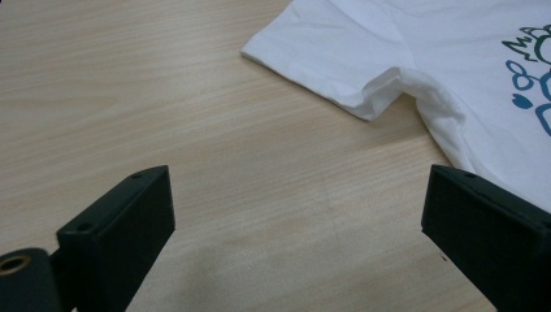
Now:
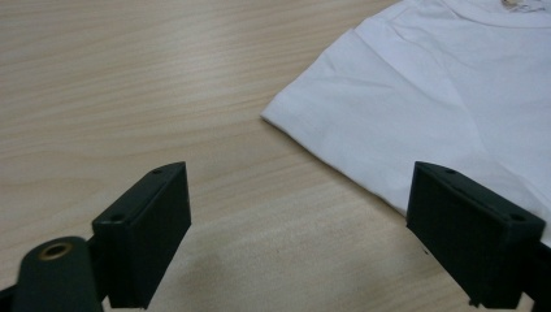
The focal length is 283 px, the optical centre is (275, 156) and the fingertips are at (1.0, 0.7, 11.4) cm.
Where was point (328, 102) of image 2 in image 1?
[294, 40]
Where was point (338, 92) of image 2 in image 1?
[302, 33]
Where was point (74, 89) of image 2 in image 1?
[89, 39]
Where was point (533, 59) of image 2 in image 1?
[464, 8]
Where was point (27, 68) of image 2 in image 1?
[49, 26]
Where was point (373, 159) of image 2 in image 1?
[328, 76]
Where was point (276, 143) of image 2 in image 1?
[251, 71]
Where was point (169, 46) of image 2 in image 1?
[165, 8]
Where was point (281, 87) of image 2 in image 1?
[257, 32]
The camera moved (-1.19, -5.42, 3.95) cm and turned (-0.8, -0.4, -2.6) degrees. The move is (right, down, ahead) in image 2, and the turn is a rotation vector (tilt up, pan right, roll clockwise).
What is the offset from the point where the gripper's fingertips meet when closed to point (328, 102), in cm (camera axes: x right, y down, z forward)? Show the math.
In image 1: (294, 40)
Lens distortion: small
Without the rotation = (294, 40) rotated by (0.8, 0.4, 2.6) degrees = (301, 36)
Disparity in y = 36 - 102 = -66 px
Pixels from centre = 36 - 156 = -120 px
Depth = (focal length * move down - pixels from centre * move ahead) / disparity = (283 * (-5.42) - (-120) * 3.95) / (-66) = (-1533.86 - (-474)) / (-66) = -1059.86 / (-66) = 16.1 cm
Right of the camera = (x - centre x) * depth / focal length = (328 - 275) * 16.1 / 283 = 3.0 cm
Down from the camera = (y - centre y) * depth / focal length = (102 - 156) * 16.1 / 283 = -3.1 cm
Offset = (right, down, depth) - fingertips = (3.0, -3.1, 16.1) - (1.0, 0.7, 11.4) = (2.0, -3.8, 4.7) cm
Is that point where the fingertips would close? no
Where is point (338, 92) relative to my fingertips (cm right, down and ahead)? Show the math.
In image 1: (302, 33)
Lens distortion: small
Without the rotation = (302, 33) rotated by (0.8, 0.4, 2.6) degrees = (310, 30)
Disparity in y = 30 - 92 = -62 px
Pixels from centre = 30 - 156 = -126 px
Depth = (focal length * move down - pixels from centre * move ahead) / disparity = (283 * (-5.42) - (-126) * 3.95) / (-62) = (-1533.86 - (-497.7)) / (-62) = -1036.16 / (-62) = 16.7 cm
Right of the camera = (x - centre x) * depth / focal length = (338 - 275) * 16.7 / 283 = 3.7 cm
Down from the camera = (y - centre y) * depth / focal length = (92 - 156) * 16.7 / 283 = -3.8 cm
Offset = (right, down, depth) - fingertips = (3.7, -3.8, 16.7) - (1.0, 0.7, 11.4) = (2.7, -4.5, 5.3) cm
Is that point where the fingertips would close? no
